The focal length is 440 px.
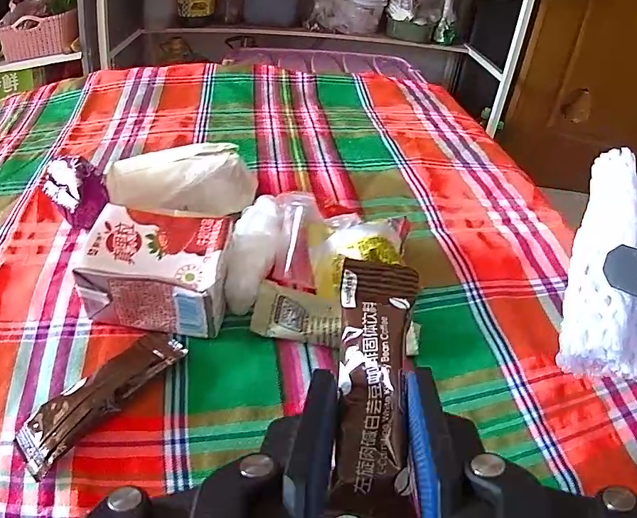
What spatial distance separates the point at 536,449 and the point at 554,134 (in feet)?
4.337

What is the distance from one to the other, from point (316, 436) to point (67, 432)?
0.125 m

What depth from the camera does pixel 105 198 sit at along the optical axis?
0.237 meters

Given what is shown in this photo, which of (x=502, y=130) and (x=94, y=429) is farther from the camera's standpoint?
(x=502, y=130)

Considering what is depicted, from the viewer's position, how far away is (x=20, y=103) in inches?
15.01

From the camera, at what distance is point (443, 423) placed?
8.9 cm

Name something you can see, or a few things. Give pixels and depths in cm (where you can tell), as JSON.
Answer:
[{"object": "purple wrapper", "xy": [74, 196], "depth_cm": 21.7}, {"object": "brown coffee sachet", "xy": [376, 384], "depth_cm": 11.2}, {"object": "white paper wad", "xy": [184, 188], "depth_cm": 24.5}, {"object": "white foam net sleeve", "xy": [598, 319]}, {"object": "strawberry milk carton", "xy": [156, 270], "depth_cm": 19.1}]

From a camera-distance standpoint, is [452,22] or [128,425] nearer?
[128,425]

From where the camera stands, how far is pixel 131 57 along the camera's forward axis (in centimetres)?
105.8

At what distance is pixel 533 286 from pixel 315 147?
0.650 feet

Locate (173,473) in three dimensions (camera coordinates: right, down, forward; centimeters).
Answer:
(-6.0, 8.4, 15.3)

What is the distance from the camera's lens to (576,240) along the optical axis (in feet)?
0.568

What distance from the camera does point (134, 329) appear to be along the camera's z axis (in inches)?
7.97

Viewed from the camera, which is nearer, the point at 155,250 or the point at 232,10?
the point at 155,250

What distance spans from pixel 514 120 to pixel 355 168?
1090 millimetres

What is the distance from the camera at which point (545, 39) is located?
100.8 centimetres

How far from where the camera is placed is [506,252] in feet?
0.867

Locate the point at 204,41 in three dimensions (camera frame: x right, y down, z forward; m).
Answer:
(-0.357, -0.647, 1.170)
